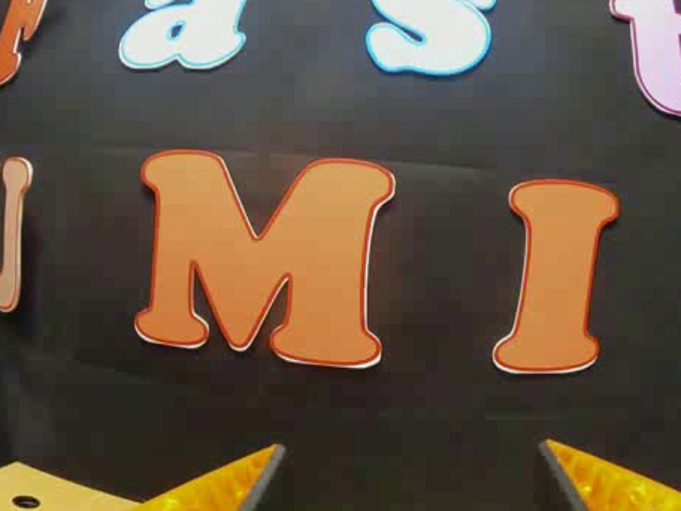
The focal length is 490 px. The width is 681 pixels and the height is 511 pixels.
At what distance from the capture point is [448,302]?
2.121 feet

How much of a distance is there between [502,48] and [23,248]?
880 mm

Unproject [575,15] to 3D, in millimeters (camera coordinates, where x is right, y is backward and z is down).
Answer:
(405, -676, -487)

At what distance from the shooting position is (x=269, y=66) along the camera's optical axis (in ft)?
2.244

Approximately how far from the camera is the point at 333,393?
65.5 cm

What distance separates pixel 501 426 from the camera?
0.648 metres

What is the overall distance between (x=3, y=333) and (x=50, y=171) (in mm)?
343

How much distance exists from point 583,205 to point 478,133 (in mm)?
199

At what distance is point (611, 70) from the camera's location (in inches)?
26.09

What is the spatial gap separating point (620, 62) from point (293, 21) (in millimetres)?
567

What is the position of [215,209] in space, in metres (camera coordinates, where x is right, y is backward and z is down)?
(-0.176, -0.653, -0.071)

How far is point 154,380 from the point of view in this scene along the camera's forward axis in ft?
2.216

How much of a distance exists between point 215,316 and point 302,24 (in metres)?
0.528

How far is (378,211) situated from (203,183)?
0.827 feet

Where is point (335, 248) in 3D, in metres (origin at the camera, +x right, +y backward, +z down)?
(-0.007, -0.645, -0.010)

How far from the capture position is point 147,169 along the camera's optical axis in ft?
2.164

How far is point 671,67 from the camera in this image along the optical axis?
0.658 metres

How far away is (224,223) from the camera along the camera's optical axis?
2.139 feet
